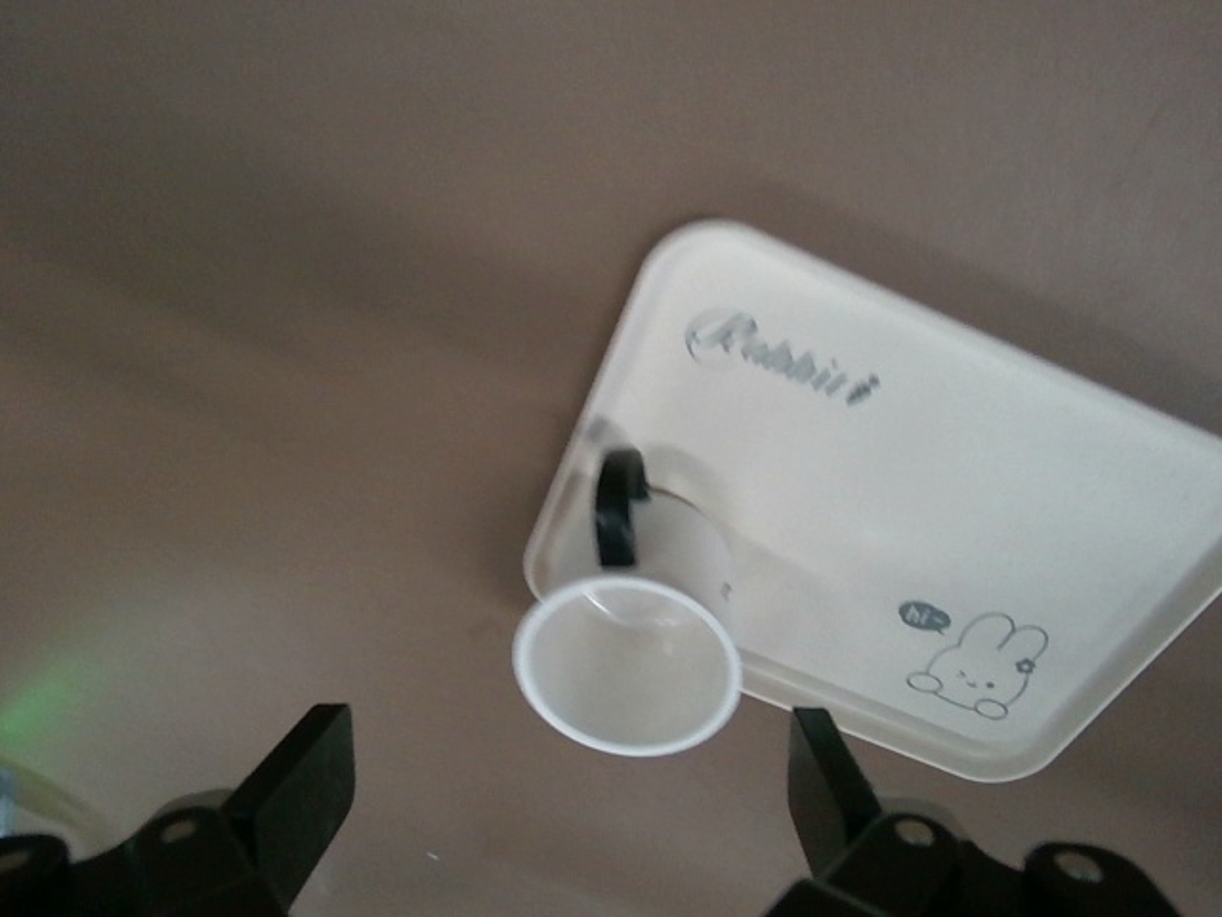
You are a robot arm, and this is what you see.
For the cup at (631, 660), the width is 3.0 in.
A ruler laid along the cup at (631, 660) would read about 4.7 in.
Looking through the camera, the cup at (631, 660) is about 14.8 in away.
